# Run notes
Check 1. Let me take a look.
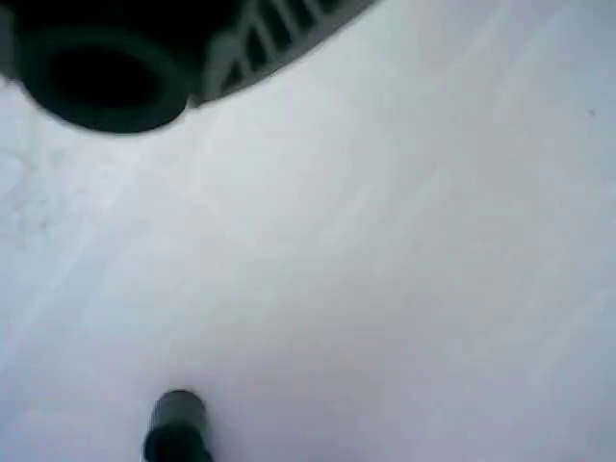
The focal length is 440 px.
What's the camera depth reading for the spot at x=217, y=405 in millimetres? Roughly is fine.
285 mm
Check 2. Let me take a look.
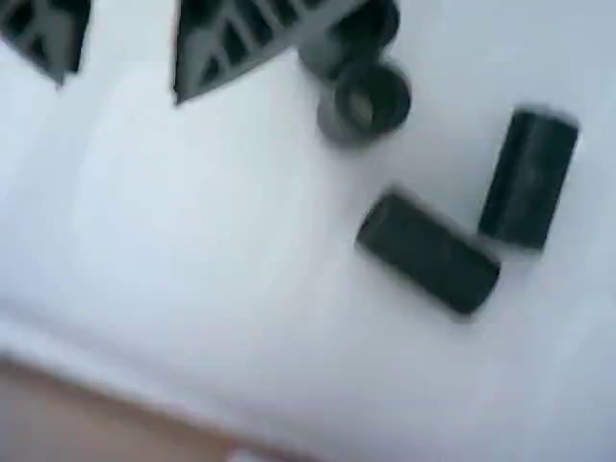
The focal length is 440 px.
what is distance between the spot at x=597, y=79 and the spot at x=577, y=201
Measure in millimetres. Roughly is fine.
78 mm
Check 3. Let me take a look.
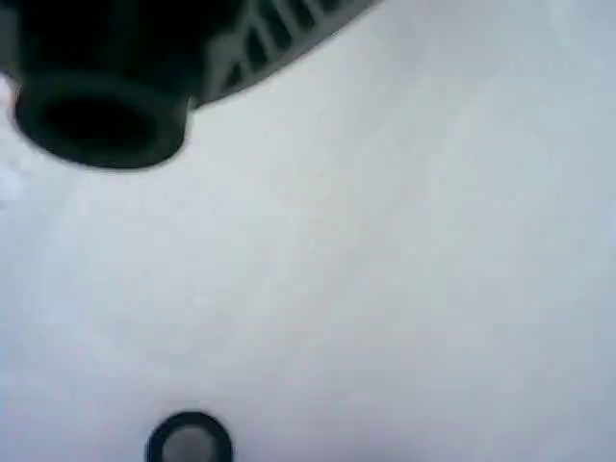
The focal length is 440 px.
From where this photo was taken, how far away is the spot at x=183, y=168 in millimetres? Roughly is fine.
261 mm
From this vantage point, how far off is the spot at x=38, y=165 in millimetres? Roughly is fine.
260 mm
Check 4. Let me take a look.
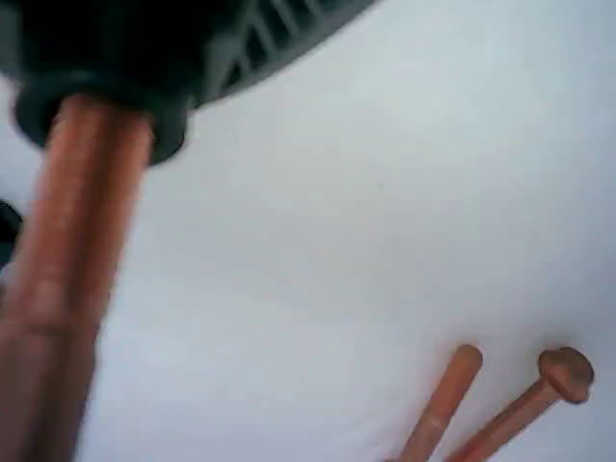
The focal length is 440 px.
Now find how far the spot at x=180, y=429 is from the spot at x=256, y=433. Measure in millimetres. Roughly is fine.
35 mm
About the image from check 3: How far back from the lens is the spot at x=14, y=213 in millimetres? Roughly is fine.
263 mm
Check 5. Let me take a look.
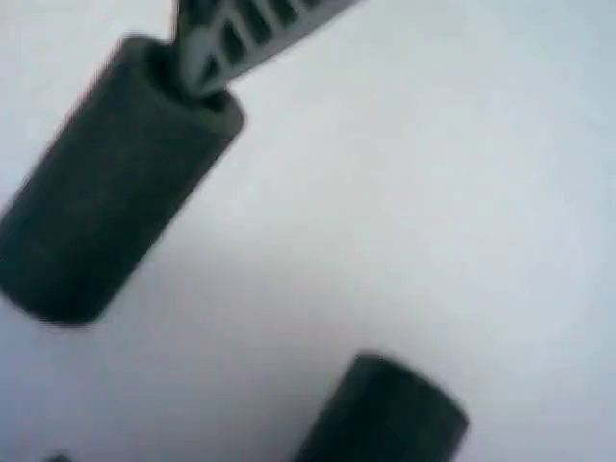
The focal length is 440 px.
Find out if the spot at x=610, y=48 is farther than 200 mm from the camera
no
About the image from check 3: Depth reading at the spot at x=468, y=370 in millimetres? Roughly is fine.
275 mm
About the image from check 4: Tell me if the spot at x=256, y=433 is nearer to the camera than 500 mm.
yes
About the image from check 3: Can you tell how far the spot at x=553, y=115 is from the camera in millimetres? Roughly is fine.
260 mm
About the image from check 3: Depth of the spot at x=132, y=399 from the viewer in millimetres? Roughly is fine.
275 mm
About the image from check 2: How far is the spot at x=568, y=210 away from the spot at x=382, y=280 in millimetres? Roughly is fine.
121 mm
